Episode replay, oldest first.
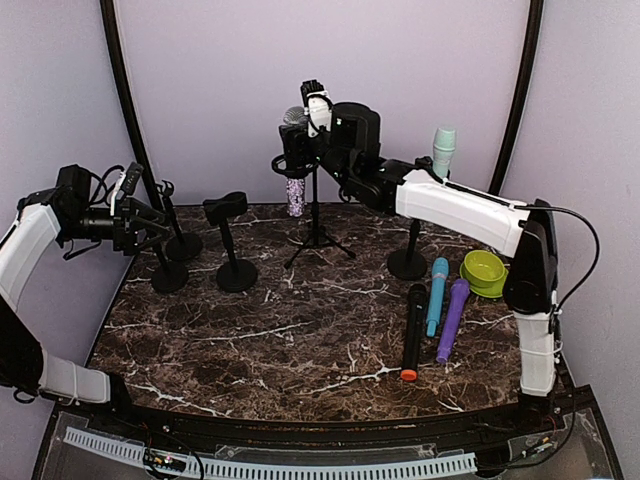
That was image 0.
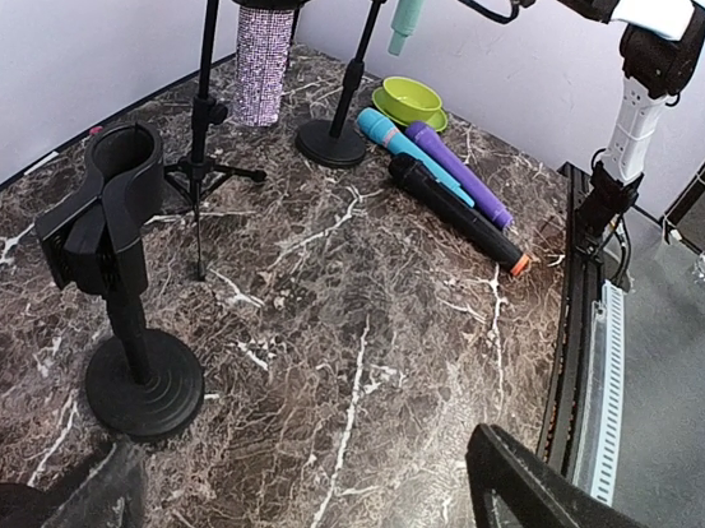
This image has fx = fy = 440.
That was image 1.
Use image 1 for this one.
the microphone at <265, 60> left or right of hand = Left
